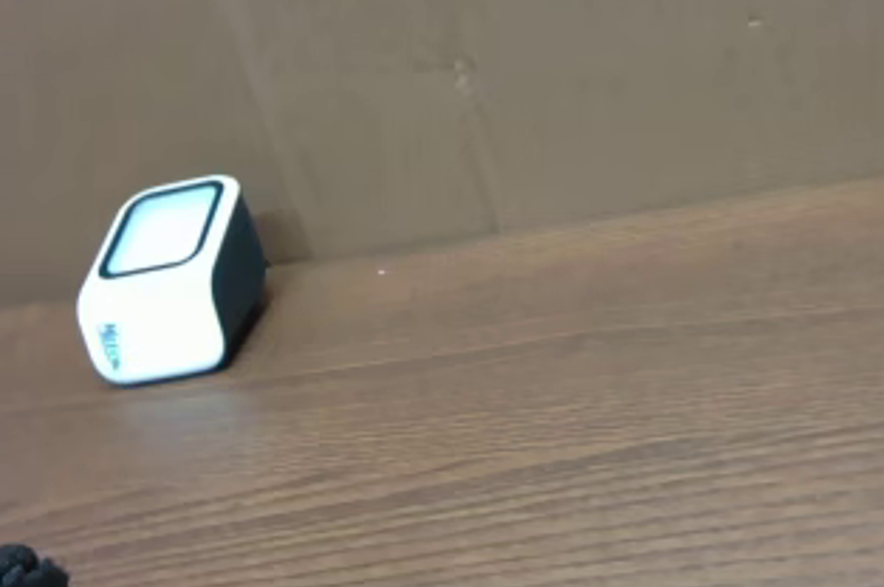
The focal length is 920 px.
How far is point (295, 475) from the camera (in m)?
0.445
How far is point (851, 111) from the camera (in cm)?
58.2
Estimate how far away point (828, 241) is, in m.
0.534
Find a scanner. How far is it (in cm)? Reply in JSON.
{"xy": [173, 280], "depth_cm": 54.8}
